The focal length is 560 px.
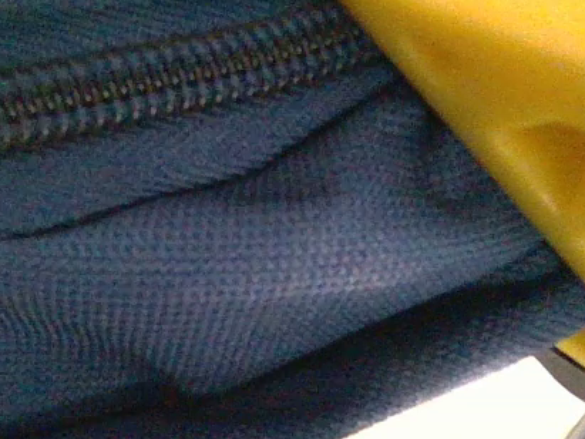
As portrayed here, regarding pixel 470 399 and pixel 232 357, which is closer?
pixel 232 357

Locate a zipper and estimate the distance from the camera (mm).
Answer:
(57, 86), 49 mm

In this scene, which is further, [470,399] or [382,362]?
[470,399]

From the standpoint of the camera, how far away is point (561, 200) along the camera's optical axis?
5.3cm

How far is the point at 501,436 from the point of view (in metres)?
0.322

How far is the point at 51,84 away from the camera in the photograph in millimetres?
49

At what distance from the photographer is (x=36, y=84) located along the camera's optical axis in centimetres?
4.8

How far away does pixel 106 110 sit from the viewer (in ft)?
0.164

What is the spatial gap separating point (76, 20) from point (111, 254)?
0.021 metres

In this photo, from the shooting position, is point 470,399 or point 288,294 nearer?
point 288,294

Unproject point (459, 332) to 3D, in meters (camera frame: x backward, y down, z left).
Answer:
(-0.060, 0.012, -0.017)

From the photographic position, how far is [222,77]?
0.173 ft

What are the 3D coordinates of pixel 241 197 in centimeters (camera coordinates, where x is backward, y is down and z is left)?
(-5.5, -0.2, 0.5)

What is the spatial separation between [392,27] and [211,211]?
2.3 cm

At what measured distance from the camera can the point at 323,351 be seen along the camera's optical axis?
0.196 feet

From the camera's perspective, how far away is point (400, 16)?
4.9cm

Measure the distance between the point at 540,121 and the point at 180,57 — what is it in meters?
0.031
